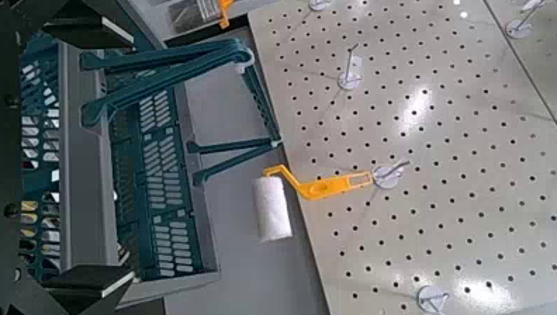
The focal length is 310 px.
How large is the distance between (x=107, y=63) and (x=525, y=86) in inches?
22.16

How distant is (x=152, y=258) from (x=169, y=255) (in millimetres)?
20

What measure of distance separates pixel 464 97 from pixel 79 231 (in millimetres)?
523

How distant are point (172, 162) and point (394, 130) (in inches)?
13.17

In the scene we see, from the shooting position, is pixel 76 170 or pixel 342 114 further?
pixel 342 114

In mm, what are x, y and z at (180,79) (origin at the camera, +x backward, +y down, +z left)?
(-225, -58, 72)

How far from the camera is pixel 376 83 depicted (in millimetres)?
503

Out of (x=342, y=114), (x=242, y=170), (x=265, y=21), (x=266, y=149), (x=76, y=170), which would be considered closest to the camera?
(x=76, y=170)

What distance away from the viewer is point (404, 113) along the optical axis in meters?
0.48

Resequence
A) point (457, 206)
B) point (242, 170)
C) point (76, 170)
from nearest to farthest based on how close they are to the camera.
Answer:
point (76, 170)
point (457, 206)
point (242, 170)

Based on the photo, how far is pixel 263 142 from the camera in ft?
1.30

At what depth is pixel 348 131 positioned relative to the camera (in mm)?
487

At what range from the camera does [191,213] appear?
0.38 metres

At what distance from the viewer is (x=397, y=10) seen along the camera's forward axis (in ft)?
1.76

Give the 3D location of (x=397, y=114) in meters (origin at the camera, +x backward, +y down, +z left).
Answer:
(-0.482, -0.068, -0.189)

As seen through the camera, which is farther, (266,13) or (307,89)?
(266,13)

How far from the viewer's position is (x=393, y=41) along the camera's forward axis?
0.52 meters

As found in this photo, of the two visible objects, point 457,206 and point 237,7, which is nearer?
point 457,206

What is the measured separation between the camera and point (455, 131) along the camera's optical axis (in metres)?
0.46

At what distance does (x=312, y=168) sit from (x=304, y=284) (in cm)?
18.2

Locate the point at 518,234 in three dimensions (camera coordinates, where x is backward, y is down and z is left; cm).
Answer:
(-40.9, 10.5, -32.8)

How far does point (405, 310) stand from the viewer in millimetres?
404

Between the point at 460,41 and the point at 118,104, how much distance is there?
1.729 ft
